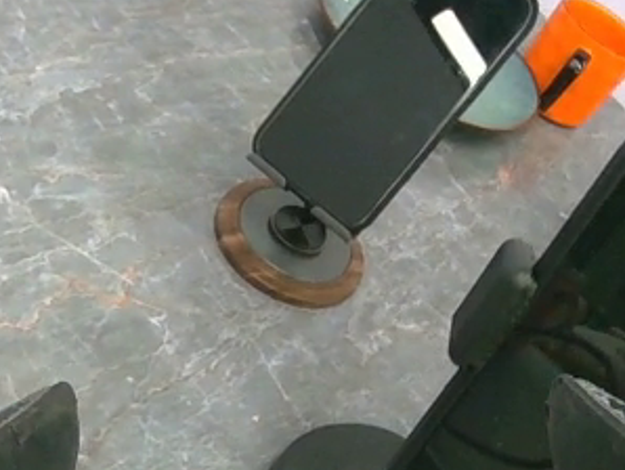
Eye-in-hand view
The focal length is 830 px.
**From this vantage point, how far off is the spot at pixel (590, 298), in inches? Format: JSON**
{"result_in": 8.5}

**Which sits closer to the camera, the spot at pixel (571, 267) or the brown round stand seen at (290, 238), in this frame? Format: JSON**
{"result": "spot at pixel (571, 267)"}

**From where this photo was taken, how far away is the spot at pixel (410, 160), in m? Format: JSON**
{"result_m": 0.411}

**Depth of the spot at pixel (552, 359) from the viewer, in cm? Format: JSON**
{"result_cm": 22.5}

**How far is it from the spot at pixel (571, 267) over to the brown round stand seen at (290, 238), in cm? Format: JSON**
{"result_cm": 26.8}

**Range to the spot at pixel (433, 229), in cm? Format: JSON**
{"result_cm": 56.0}

